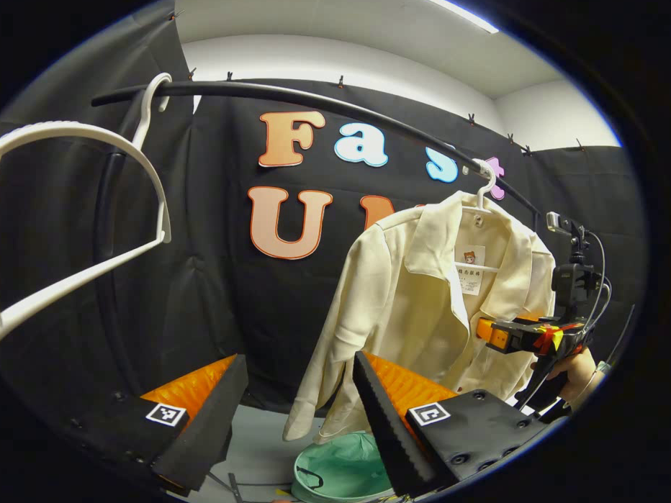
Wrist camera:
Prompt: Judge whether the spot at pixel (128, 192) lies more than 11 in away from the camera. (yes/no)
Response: yes

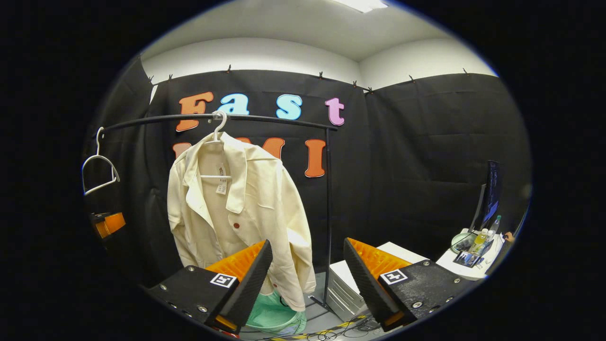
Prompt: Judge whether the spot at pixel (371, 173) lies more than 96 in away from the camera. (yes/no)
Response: no

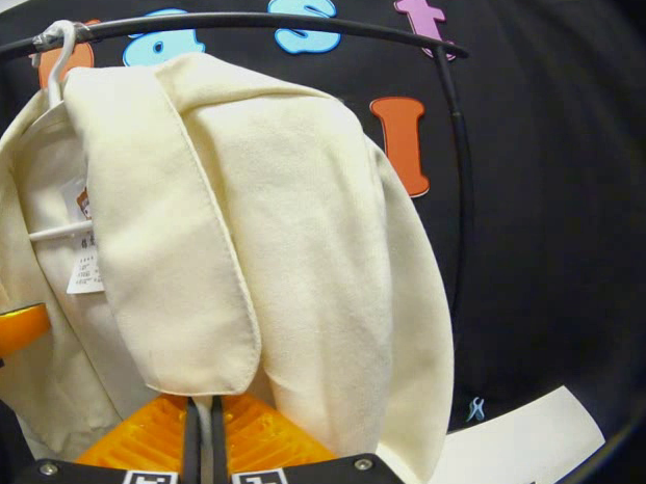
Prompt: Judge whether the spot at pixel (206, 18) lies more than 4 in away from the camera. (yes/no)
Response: yes

